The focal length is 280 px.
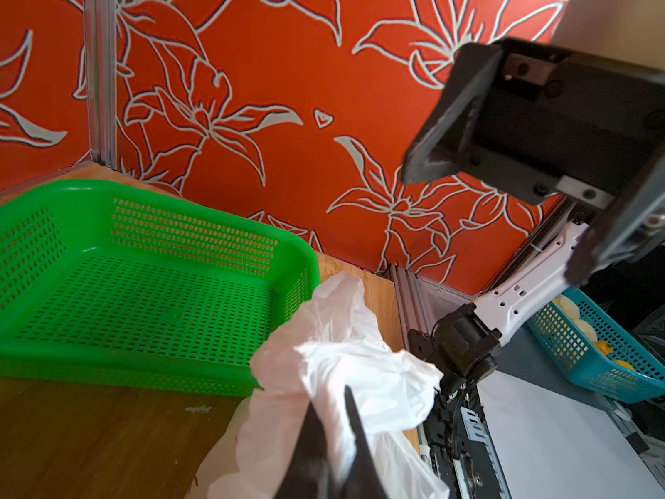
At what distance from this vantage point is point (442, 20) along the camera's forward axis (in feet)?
1.586

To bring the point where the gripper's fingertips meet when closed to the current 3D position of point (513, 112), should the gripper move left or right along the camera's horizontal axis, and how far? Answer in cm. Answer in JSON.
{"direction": "right", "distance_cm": 10.2}

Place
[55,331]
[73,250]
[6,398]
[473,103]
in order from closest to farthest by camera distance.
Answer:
[473,103] < [6,398] < [55,331] < [73,250]

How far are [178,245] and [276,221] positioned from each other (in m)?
0.283

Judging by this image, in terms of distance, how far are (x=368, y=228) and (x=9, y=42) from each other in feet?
2.222

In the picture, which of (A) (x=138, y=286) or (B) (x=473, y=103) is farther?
(A) (x=138, y=286)

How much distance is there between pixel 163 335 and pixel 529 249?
782mm

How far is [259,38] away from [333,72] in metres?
0.148

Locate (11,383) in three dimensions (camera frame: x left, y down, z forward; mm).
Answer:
(315, 122, 281)

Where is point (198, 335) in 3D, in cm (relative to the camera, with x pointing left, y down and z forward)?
(18.3, 11.0, 38.7)

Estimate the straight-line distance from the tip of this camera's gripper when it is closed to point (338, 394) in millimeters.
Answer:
15

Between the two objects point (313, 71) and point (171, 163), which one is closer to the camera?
point (313, 71)

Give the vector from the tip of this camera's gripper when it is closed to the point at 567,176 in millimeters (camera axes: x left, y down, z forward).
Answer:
(-133, -87, 60)

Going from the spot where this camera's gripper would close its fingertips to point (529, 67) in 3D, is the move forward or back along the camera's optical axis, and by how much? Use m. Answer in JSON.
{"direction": "forward", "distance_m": 0.046}

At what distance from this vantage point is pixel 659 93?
11.9cm

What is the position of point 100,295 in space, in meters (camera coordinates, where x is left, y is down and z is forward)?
(0.309, 0.057, 0.377)

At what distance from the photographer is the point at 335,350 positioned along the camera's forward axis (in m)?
0.099

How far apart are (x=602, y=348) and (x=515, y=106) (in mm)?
814

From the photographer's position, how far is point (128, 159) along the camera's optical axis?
653mm

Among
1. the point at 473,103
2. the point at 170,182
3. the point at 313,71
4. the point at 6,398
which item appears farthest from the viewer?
the point at 170,182

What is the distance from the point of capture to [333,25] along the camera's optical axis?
1.635 ft

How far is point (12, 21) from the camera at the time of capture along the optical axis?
1.299ft

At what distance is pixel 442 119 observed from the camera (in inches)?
5.48

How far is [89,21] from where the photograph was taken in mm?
496

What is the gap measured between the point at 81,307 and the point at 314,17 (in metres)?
0.560

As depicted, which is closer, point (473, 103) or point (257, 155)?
point (473, 103)

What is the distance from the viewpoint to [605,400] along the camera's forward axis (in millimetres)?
636
